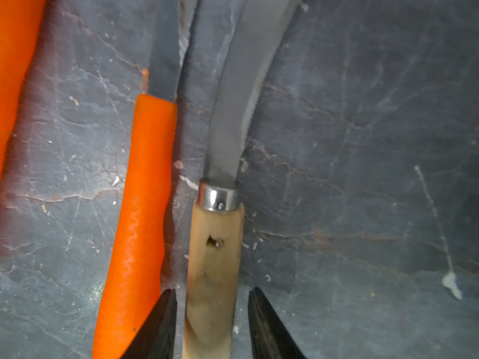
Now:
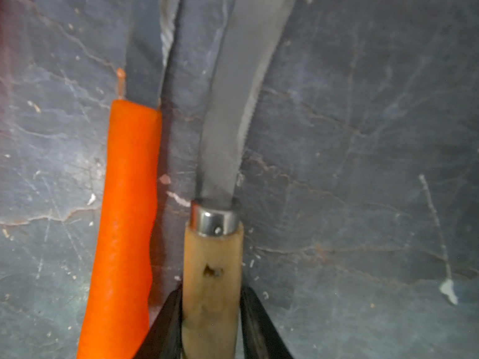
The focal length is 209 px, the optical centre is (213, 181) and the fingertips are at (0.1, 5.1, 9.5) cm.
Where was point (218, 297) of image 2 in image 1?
[218, 267]
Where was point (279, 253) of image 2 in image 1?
[280, 237]
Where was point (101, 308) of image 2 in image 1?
[120, 274]
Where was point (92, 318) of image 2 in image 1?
[112, 283]
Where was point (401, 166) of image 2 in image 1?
[396, 157]
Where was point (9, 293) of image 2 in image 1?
[43, 263]
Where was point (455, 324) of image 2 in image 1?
[460, 320]
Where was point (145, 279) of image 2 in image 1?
[159, 252]
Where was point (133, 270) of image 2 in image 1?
[149, 241]
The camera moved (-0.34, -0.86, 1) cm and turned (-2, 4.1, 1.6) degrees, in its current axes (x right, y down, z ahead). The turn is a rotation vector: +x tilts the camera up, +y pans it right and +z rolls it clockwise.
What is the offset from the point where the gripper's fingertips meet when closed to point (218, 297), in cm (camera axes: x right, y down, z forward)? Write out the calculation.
Match in image 1: (218, 267)
Lens distortion: small
With the camera's turn undone = (218, 267) rotated by (2, -4.1, -1.6) degrees = (205, 259)
Shift in y = 259 - 297 = -38 px
Pixels from centre = 259 - 181 = 78 px
Depth = (focal length · move down - pixels from centre · move ahead) / shift = (209 · (-0.86) - 78 · 1) / (-38) = (-179.74 - 78) / (-38) = -257.74 / (-38) = 6.8 cm
Right of the camera ≈ 0.2 cm
Down from the camera ≈ 3.5 cm
From the fingertips = (right, down, depth) - fingertips = (0.2, 3.5, 6.8) - (0.1, 5.1, 9.5) = (0.1, -1.6, -2.7) cm
Between the fingers? no
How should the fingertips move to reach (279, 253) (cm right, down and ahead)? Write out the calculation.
Match in image 1: (280, 237)
Lens distortion: small
With the camera's turn undone = (280, 237) rotated by (2, -4.1, -1.6) degrees = (265, 227)
Shift in y = 227 - 253 = -26 px
Pixels from centre = 227 - 181 = 46 px
Depth = (focal length · move down - pixels from centre · move ahead) / shift = (209 · (-0.86) - 46 · 1) / (-26) = (-179.74 - 46) / (-26) = -225.74 / (-26) = 8.7 cm
Right of the camera ≈ 2.8 cm
Down from the camera ≈ 2.8 cm
From the fingertips = (right, down, depth) - fingertips = (2.8, 2.8, 8.7) - (0.1, 5.1, 9.5) = (2.7, -2.3, -0.8) cm
Between the fingers? no
